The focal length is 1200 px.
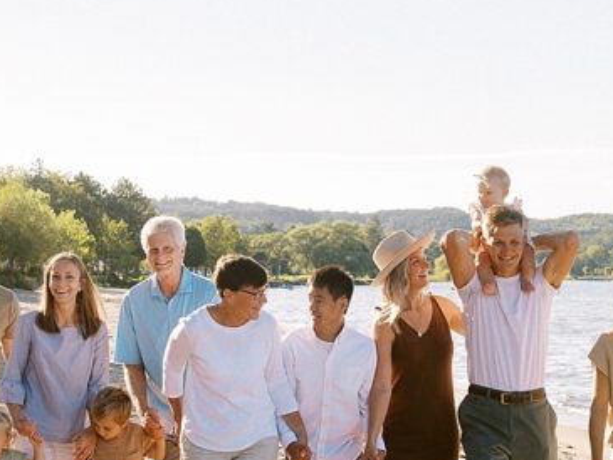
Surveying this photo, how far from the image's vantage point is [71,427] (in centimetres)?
601

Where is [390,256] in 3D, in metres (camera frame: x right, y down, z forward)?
(0.40, 0.12, 5.75)

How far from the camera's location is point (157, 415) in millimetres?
6506

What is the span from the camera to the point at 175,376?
5528 mm

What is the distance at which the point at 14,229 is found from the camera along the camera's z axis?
178ft

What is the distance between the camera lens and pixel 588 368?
102ft

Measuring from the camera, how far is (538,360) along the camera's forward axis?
230 inches

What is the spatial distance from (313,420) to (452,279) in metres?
0.99

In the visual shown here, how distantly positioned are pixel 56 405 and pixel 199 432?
0.90 meters

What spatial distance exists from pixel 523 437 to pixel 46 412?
234 cm

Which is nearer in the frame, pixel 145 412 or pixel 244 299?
pixel 244 299

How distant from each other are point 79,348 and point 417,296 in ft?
5.58

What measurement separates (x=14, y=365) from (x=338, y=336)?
163 cm

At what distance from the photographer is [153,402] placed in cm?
653

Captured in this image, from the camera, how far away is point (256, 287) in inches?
210

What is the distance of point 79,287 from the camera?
6.04 meters

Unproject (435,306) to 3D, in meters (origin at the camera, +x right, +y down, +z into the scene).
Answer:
(0.62, 0.37, 5.86)

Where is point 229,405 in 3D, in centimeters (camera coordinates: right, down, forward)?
(-35, 79, 547)

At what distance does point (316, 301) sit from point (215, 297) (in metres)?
0.76
